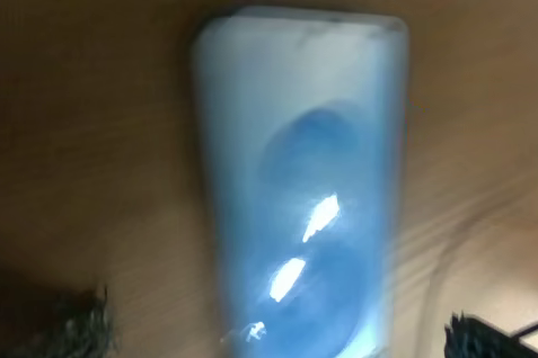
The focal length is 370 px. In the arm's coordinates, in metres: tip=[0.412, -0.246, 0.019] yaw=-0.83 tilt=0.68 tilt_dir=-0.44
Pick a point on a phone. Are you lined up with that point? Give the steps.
Phone: at (301, 68)
Where the gripper would land, going straight down: (221, 286)
Gap right in the image ≈ 0.027 m
Gap up in the image ≈ 0.071 m
Image right, in the arm's axes = (cos(yaw), sin(yaw)) = (cos(-0.83), sin(-0.83)) = (0.675, -0.738)
Image up, in the arm's axes = (-sin(yaw), cos(yaw)) = (0.738, 0.675)
Move = gap right · image right + gap up · image up = 0.027 · (0.675, -0.738) + 0.071 · (0.738, 0.675) = (0.071, 0.028) m
Goal = tip + move = (0.412, -0.246) + (0.071, 0.028) = (0.483, -0.218) m
Distance to move = √(0.071² + 0.028²) = 0.076 m
Lined up (within 0.02 m)? 0.076 ≥ 0.02, so no
